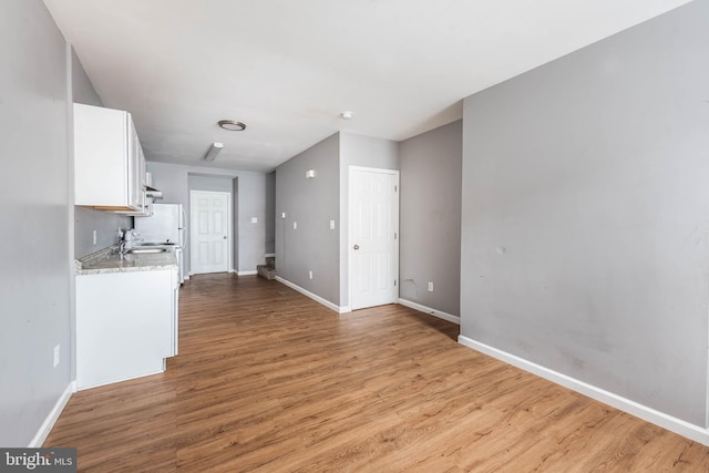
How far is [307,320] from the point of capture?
3875mm

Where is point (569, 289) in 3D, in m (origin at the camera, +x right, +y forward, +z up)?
(1.61, 2.29, -0.40)

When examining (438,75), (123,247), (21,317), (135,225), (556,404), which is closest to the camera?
(21,317)

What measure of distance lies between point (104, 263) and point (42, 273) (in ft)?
2.94

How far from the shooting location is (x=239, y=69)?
249cm

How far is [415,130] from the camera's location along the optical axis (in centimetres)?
405

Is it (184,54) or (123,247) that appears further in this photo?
(123,247)

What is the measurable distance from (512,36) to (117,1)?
242 centimetres

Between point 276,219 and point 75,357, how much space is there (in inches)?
183

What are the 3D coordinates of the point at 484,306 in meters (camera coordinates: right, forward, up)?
(1.24, 2.90, -0.66)

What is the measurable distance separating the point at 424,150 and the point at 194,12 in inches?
119

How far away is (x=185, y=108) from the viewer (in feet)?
10.8

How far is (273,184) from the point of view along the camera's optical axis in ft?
24.2

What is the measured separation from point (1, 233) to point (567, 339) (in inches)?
133

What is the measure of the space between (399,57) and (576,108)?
1349 millimetres

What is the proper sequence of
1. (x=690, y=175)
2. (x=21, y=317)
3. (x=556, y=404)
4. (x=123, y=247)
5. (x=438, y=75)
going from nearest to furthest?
(x=21, y=317) < (x=690, y=175) < (x=556, y=404) < (x=438, y=75) < (x=123, y=247)

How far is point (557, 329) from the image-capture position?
7.73ft

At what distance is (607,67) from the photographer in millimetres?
2070

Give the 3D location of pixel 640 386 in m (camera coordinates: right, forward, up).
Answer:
(1.84, 1.96, -0.96)

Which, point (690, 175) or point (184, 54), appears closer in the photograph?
point (690, 175)

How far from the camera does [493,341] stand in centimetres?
283

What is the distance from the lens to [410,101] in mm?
3109

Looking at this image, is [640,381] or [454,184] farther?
[454,184]
